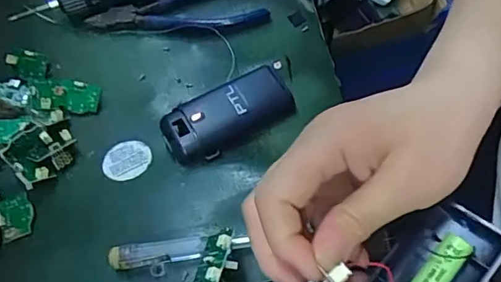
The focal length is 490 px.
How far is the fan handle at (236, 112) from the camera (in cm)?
35.7
